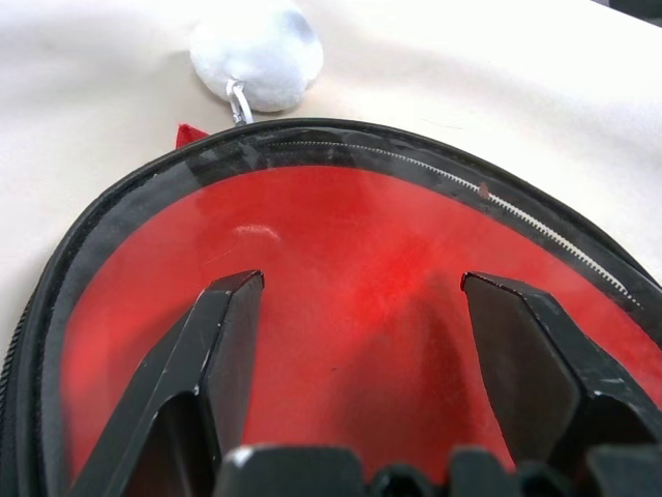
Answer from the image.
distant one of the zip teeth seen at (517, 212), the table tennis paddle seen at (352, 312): zip teeth
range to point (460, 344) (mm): 112
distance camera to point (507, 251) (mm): 141
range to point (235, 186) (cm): 13.3
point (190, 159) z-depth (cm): 13.2
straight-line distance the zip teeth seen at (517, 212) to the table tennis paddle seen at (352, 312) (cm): 8.1
